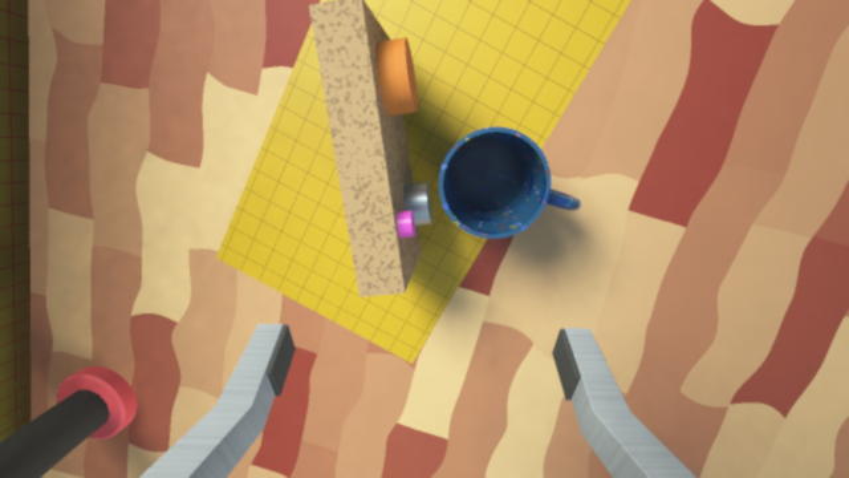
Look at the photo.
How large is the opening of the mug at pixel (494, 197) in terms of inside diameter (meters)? approximately 0.074 m
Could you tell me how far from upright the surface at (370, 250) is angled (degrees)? approximately 90°
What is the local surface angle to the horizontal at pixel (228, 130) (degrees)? approximately 0°
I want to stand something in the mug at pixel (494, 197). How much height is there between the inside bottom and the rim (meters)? approximately 0.102 m
